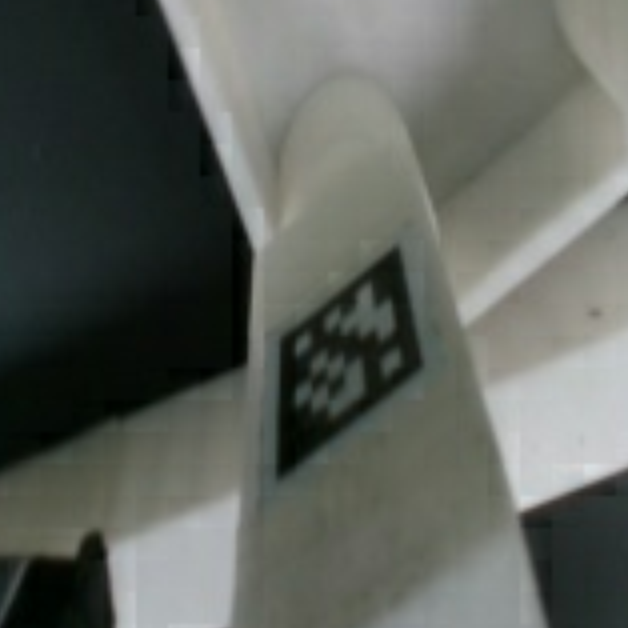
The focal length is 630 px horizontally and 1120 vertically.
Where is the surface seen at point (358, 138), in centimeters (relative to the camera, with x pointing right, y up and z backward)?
(0.9, 1.9, -12.3)

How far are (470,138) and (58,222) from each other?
9.7 centimetres

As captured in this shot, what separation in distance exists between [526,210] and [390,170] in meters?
0.038

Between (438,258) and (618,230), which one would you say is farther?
(618,230)

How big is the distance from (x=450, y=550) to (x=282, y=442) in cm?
2.8

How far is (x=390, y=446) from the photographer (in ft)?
0.241

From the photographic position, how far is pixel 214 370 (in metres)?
0.162

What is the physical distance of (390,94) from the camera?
142 millimetres

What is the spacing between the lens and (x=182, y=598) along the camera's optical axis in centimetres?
14.4

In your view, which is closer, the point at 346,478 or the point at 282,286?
the point at 346,478

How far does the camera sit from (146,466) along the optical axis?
151mm

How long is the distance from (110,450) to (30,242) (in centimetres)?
3.4

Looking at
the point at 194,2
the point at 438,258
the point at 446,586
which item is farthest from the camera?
the point at 194,2

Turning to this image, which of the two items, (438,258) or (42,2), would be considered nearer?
(438,258)

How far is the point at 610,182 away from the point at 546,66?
0.090ft

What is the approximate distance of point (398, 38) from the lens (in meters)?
0.139

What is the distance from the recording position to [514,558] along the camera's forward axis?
0.062 m

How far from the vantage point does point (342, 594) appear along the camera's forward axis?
0.218ft

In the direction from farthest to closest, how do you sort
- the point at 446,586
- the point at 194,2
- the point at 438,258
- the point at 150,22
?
1. the point at 150,22
2. the point at 194,2
3. the point at 438,258
4. the point at 446,586

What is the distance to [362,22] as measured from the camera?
0.138 m

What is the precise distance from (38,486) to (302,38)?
8.9cm

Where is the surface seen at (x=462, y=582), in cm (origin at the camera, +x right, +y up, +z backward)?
(1.4, -1.5, -6.2)

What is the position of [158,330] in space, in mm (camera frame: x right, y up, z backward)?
(-39, -2, -158)
